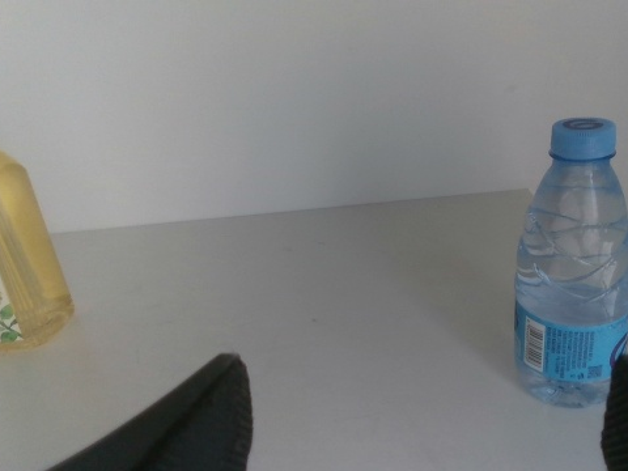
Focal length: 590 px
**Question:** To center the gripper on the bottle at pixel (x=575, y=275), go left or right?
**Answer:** right

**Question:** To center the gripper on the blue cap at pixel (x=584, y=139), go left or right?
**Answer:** right

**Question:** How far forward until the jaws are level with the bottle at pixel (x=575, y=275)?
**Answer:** 19 cm

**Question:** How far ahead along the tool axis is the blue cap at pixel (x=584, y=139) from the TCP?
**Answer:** 20 cm

